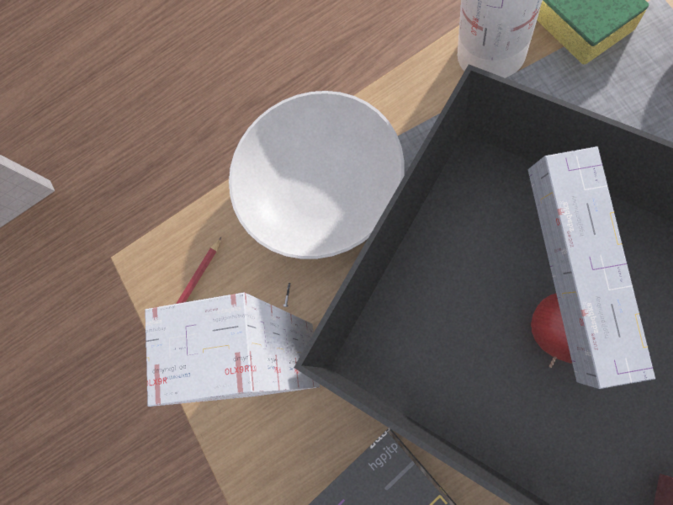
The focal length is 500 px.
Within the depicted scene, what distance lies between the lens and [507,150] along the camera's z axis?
20.99 inches

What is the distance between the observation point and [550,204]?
1.325 ft

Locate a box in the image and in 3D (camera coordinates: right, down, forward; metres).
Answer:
(590, 270), at (0.195, 0.014, 0.387)

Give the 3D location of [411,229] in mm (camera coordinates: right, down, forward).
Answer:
(80, -25, 535)

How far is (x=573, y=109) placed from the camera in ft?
1.357

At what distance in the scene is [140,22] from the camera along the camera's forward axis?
1735 mm

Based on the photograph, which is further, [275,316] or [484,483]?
[275,316]

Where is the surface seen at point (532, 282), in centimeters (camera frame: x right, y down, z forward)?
(19.5, 3.0, 49.9)

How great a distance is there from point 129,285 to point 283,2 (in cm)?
136.0

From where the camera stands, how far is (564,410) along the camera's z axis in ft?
1.532

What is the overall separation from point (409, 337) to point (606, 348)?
0.602 ft

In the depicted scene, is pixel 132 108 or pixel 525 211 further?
pixel 132 108

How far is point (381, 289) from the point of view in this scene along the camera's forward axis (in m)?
0.526

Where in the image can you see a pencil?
[198, 273]

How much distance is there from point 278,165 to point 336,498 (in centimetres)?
35.0

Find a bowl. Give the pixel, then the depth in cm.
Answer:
[315,174], 57.0 cm

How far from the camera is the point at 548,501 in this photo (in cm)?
45.2

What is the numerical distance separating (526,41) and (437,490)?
17.43 inches

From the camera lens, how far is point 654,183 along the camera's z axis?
17.59 inches

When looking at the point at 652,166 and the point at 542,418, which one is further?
the point at 542,418
